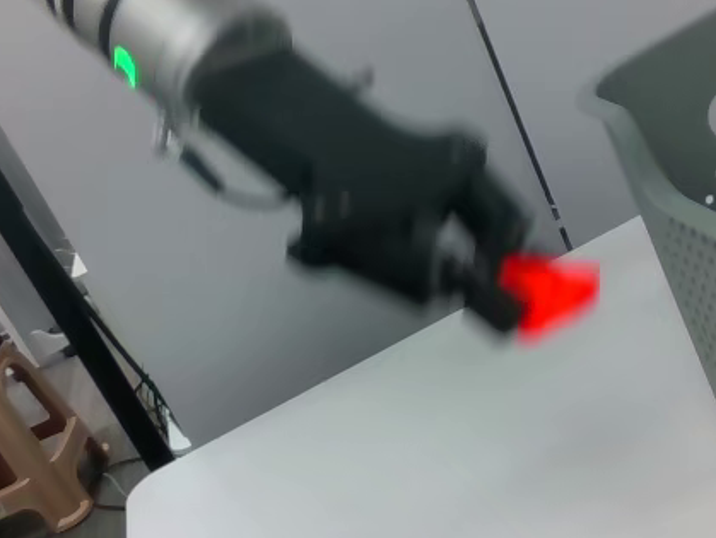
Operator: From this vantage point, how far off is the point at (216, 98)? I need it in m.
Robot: 0.445 m
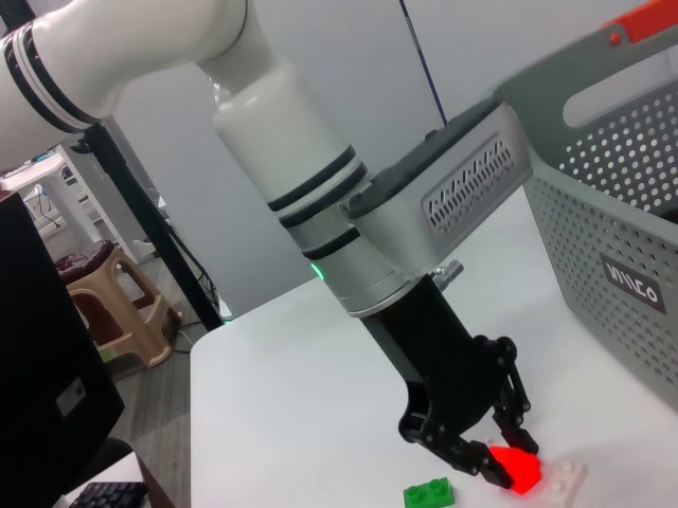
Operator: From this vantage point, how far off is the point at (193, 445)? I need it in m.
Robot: 0.602 m
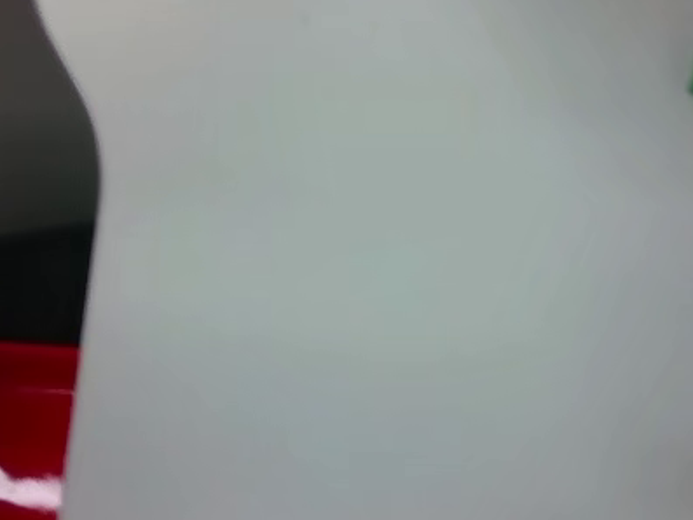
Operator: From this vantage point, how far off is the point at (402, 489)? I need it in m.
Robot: 0.223 m
